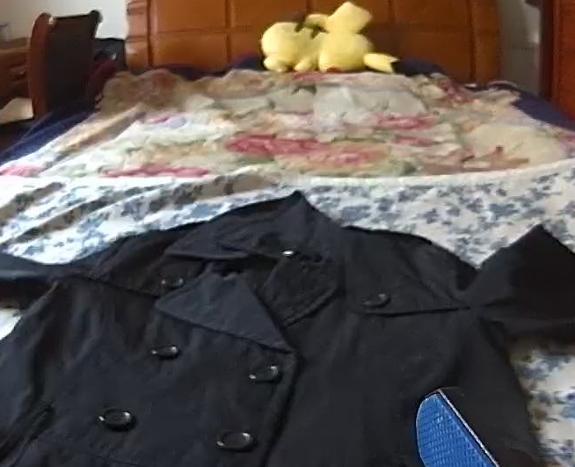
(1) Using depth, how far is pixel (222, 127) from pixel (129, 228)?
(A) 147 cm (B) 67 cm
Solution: (B)
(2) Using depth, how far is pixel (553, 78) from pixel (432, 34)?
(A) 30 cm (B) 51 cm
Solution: (B)
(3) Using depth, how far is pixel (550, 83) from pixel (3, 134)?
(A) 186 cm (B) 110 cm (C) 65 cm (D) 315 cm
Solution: (A)
